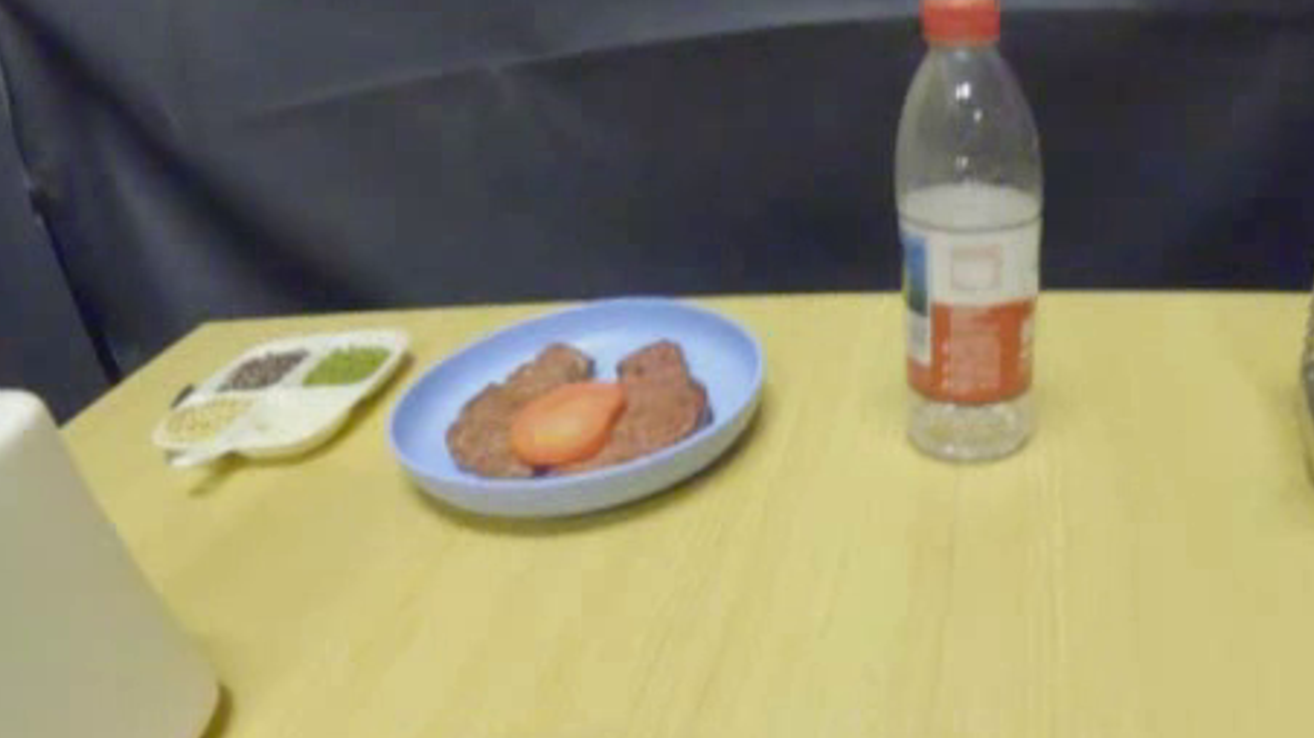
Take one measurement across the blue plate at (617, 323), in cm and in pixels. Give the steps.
Real span ≈ 21.2 cm
Edge pixels: (403, 461), (763, 358)
Span in pixels = √((763 − 403)² + (461 − 358)²) = 374 px
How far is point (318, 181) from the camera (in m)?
0.81
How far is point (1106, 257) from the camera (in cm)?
69.7
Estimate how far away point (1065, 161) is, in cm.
66.4
